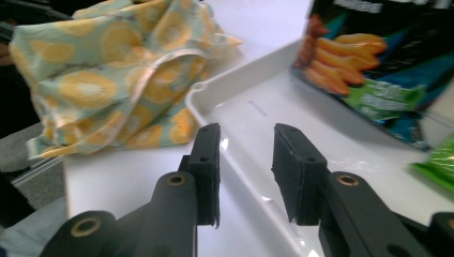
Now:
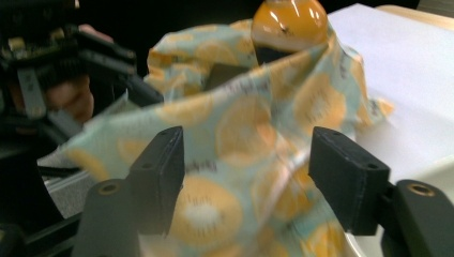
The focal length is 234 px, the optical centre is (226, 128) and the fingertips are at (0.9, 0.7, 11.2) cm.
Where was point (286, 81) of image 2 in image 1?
[150, 17]
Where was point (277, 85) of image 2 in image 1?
[143, 18]
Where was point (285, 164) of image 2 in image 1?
[148, 64]
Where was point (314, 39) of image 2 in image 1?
out of view
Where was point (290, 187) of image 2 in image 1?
[155, 80]
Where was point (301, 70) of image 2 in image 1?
[161, 10]
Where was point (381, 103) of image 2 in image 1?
[230, 38]
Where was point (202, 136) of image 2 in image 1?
[89, 44]
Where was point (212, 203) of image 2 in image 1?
[97, 84]
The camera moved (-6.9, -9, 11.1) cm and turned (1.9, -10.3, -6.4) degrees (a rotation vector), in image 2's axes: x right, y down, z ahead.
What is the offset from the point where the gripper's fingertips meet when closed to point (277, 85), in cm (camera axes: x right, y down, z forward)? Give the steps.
Match in image 1: (143, 18)
Lens distortion: small
Corrected for the turn = (143, 18) rotated by (-1.9, 10.3, 6.4) degrees = (200, 26)
Parallax in x = 200 - 277 = -77 px
Pixels from centre = 200 - 226 = -26 px
Depth = (focal length * move right - pixels from centre * move ahead) / parallax = (234 * (-6.9) - (-26) * 11.1) / (-77) = (-1614.6 - (-288.6)) / (-77) = -1326 / (-77) = 17.2 cm
Right of the camera = (x - centre x) * depth / focal length = (277 - 226) * 17.2 / 234 = 3.7 cm
Down from the camera = (y - centre y) * depth / focal length = (85 - 128) * 17.2 / 234 = -3.2 cm
From the fingertips = (right, down, depth) - fingertips = (3.7, -3.2, 17.2) - (0.9, 0.7, 11.2) = (2.8, -3.9, 6.0) cm
Between the fingers? no
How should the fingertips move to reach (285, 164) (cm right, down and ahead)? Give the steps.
Match in image 1: (148, 64)
Lens distortion: small
Corrected for the turn = (148, 64) rotated by (-1.9, 10.3, 6.4) degrees = (200, 69)
Parallax in y = 69 - 164 = -95 px
Pixels from centre = 69 - 128 = -59 px
Depth = (focal length * move down - pixels from centre * move ahead) / parallax = (234 * (-9) - (-59) * 11.1) / (-95) = (-2106 - (-654.9)) / (-95) = -1451.1 / (-95) = 15.3 cm
Right of the camera = (x - centre x) * depth / focal length = (285 - 226) * 15.3 / 234 = 3.9 cm
Down from the camera = (y - centre y) * depth / focal length = (164 - 128) * 15.3 / 234 = 2.4 cm
From the fingertips = (right, down, depth) - fingertips = (3.9, 2.4, 15.3) - (0.9, 0.7, 11.2) = (3.0, 1.7, 4.1) cm
Between the fingers? no
